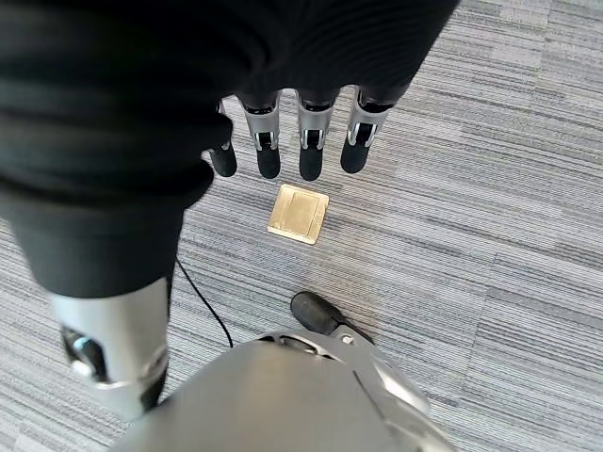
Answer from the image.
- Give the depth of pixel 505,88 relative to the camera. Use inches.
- About 22.0 in.
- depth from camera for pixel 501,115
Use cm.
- Approximately 55.5 cm.
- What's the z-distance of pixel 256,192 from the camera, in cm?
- Depth: 59.8 cm.
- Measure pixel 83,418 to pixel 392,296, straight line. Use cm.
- The distance is about 66.0 cm.
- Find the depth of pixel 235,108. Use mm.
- About 624 mm.
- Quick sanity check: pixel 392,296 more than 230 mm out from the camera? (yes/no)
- yes
